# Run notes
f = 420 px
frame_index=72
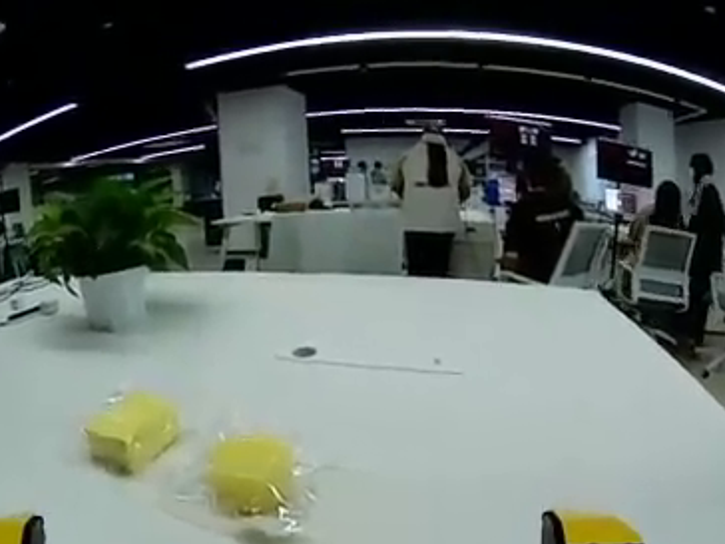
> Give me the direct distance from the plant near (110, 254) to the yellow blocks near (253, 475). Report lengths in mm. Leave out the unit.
606
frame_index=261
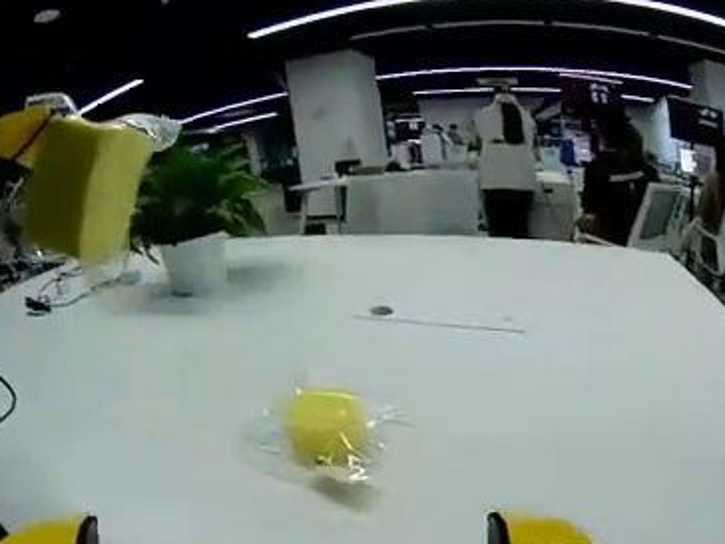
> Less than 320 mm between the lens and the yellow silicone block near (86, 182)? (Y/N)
Y
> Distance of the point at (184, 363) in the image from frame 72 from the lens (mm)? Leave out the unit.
602
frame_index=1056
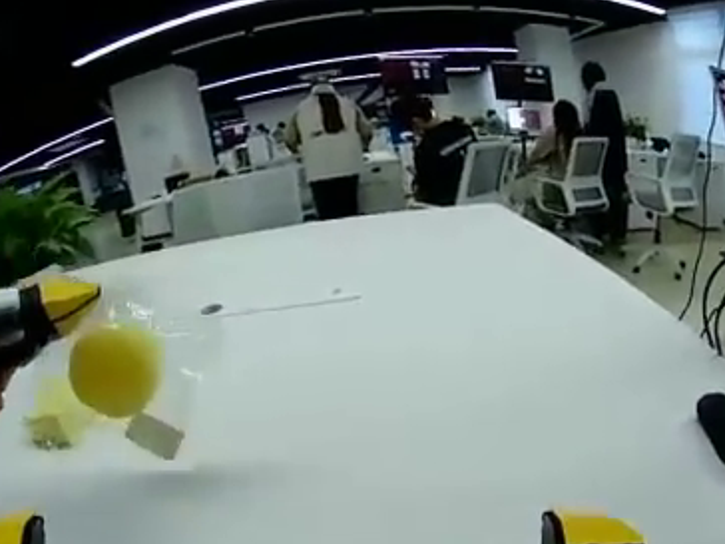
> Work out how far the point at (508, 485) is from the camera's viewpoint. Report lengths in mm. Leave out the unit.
269
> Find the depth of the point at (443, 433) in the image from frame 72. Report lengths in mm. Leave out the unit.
431
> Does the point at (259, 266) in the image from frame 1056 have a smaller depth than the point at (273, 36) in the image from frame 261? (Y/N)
Y
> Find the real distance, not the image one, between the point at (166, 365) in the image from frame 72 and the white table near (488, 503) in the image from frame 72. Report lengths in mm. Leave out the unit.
510
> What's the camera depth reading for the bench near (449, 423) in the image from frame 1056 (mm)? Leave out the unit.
345
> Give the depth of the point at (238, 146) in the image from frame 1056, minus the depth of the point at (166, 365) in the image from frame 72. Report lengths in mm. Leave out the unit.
4367
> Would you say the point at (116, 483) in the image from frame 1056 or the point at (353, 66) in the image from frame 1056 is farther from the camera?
point at (353, 66) in the image from frame 1056
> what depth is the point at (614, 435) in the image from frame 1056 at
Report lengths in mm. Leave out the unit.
295
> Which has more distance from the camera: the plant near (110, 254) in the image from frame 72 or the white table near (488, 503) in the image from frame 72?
plant
